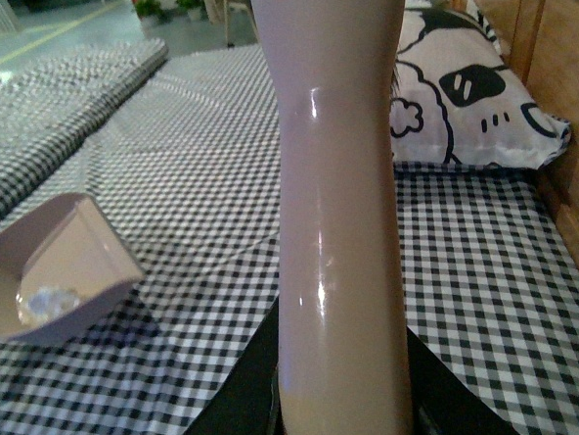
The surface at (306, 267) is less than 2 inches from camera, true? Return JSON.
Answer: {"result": false}
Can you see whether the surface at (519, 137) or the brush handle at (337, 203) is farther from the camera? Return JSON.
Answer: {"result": "surface at (519, 137)"}
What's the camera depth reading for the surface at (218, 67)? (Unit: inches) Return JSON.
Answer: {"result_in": 51.4}
